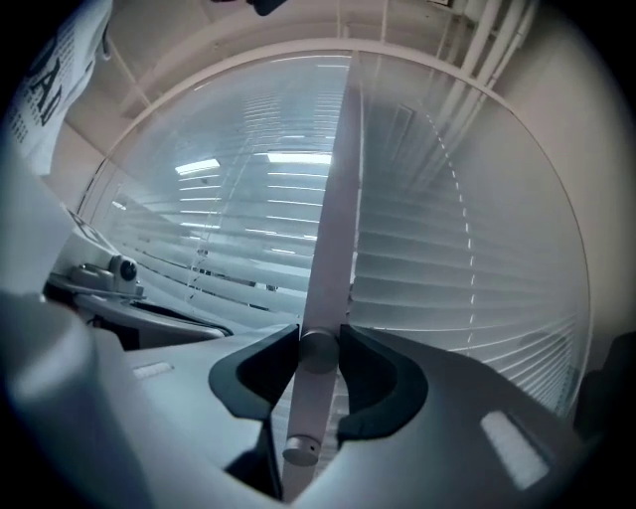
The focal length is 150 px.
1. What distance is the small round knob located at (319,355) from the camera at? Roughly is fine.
9 centimetres
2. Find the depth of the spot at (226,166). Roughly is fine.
25 centimetres
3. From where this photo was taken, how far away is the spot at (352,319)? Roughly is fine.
14 centimetres
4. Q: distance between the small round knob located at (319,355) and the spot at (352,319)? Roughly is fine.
6 centimetres
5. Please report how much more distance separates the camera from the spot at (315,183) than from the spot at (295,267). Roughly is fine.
3 centimetres
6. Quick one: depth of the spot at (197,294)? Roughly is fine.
18 centimetres
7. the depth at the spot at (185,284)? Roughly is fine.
19 centimetres
